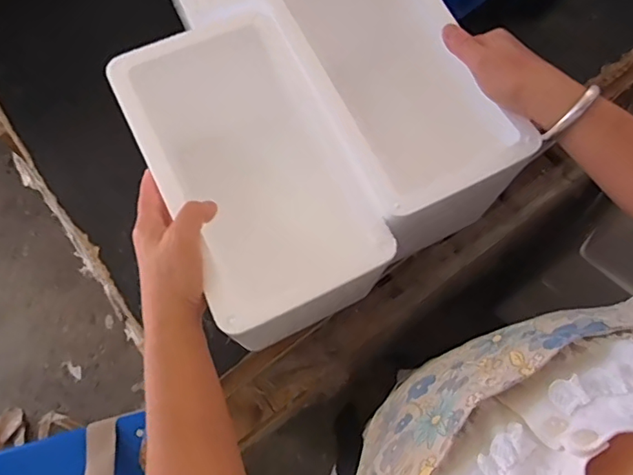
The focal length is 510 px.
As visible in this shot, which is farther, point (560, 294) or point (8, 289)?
point (8, 289)

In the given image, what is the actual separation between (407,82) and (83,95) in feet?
1.43

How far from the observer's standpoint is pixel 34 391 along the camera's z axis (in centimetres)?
134.3

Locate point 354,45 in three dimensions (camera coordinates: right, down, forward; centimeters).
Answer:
(4.4, -22.1, 58.0)

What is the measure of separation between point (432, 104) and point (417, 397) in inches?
14.24

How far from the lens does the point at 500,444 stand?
0.27 m

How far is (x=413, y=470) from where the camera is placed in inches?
11.18

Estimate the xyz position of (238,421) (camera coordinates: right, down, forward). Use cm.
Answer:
(-10.3, 24.1, 68.3)

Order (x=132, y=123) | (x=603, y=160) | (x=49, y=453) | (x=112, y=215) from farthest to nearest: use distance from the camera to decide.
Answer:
(x=49, y=453)
(x=112, y=215)
(x=132, y=123)
(x=603, y=160)

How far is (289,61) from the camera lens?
0.49 metres

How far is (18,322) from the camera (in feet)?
4.53

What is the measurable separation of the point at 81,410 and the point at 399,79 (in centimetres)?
119.7

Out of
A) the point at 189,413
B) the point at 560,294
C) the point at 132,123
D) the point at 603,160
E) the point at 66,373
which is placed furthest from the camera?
the point at 66,373

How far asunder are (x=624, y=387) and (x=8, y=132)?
2.495 ft

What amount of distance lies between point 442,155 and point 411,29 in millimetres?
153

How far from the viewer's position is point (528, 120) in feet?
1.49

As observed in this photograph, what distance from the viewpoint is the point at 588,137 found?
42.0 centimetres

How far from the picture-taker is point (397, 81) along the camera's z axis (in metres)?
0.59

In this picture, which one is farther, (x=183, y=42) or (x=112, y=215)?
(x=112, y=215)

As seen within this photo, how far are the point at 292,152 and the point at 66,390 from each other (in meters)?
1.11

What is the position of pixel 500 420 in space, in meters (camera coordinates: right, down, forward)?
(0.104, 0.103, 0.288)

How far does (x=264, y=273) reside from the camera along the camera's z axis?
1.871ft

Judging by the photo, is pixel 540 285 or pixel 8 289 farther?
pixel 8 289
